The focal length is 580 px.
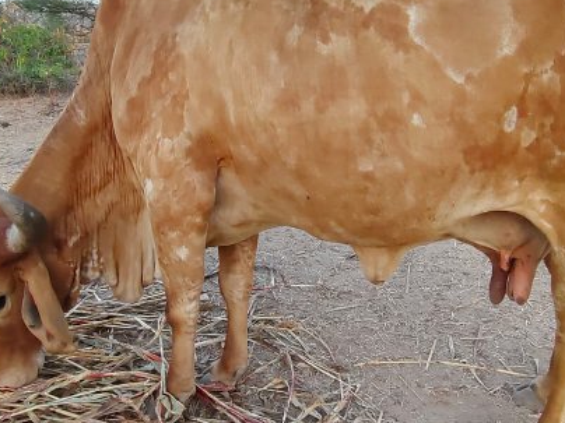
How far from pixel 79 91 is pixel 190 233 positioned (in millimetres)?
868

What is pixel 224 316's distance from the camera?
3.24 meters

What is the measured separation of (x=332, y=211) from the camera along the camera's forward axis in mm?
1967

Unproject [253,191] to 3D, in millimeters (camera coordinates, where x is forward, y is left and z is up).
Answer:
(2108, 108, 71)

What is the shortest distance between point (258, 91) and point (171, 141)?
381 mm

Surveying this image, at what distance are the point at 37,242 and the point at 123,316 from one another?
3.31 feet

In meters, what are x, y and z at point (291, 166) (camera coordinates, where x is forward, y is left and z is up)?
(1.93, -0.03, 0.15)

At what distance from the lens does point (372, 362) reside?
2.92 metres

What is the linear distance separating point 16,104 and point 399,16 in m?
9.46

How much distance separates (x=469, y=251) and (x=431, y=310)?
3.55 ft

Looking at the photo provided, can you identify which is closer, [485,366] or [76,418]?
[76,418]

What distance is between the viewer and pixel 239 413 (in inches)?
95.6

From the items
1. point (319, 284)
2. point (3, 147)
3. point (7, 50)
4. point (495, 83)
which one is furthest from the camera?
point (7, 50)

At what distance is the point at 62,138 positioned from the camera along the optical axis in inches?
95.7

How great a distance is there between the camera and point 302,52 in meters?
1.84

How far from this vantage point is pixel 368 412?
2.56 m

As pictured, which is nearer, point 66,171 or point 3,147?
point 66,171

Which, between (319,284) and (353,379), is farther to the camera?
(319,284)

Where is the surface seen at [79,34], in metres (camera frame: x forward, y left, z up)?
(12.05, 4.33, 3.77)

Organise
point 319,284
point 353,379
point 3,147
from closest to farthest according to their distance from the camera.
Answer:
point 353,379 → point 319,284 → point 3,147

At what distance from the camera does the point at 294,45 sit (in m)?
1.85

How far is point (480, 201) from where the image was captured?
1836 mm

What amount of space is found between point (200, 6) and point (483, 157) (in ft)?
3.62
